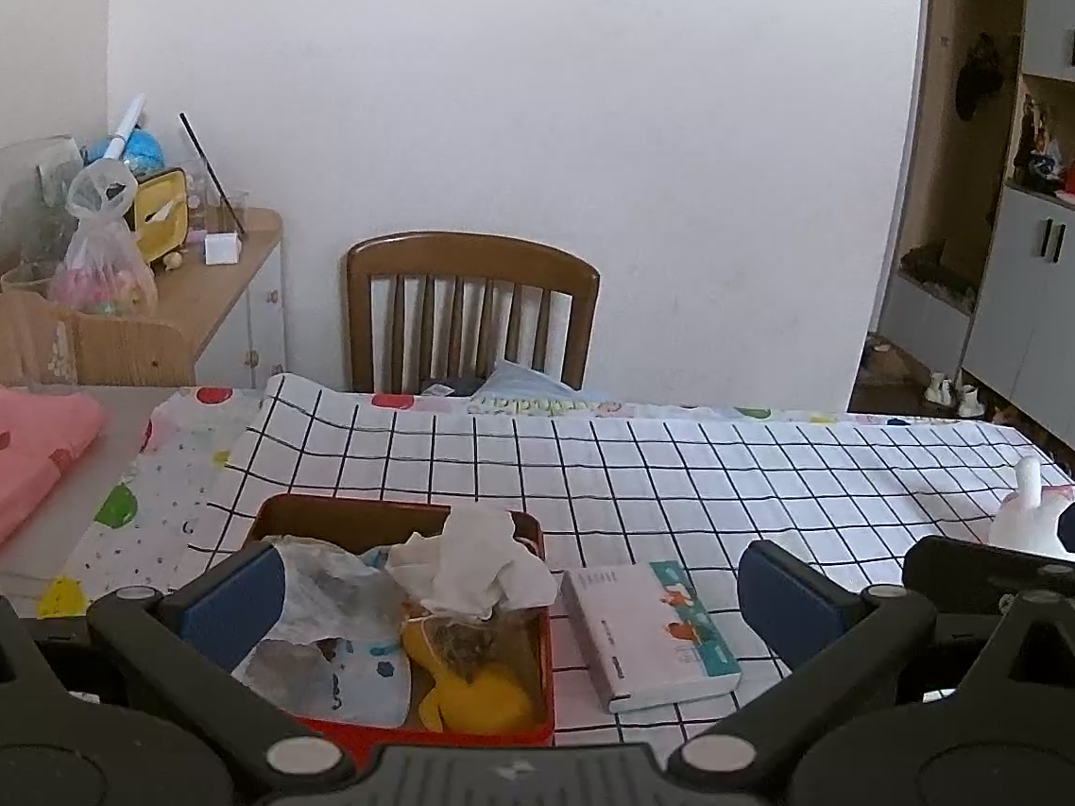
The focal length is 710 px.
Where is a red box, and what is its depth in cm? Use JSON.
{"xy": [532, 729], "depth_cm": 31.5}
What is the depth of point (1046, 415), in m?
2.060
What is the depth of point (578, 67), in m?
1.211
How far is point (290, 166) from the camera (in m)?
1.220
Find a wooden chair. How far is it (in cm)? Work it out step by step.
Pixel: (469, 307)
Edge pixels: (342, 313), (594, 313)
Span in the image = 594 − 342 = 252 px
Real span ≈ 46.1 cm
Depth = focal length × real span / span in the image = 710 × 46.1 / 252 = 129.9 cm
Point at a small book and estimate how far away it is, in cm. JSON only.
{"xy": [653, 633], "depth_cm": 41.4}
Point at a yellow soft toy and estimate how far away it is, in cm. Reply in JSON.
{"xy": [473, 699], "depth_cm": 33.4}
